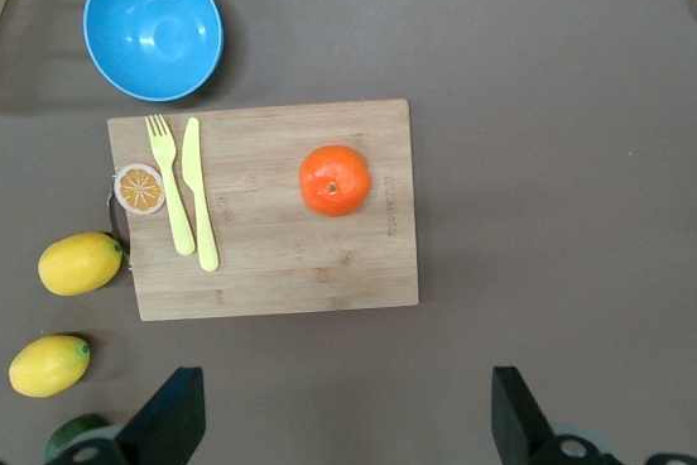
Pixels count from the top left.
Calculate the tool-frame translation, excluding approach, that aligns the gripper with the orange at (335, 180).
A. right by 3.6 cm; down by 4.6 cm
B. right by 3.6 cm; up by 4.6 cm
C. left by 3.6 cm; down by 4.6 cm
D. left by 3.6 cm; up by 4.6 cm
D
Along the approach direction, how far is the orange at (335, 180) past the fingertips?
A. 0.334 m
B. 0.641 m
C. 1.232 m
A
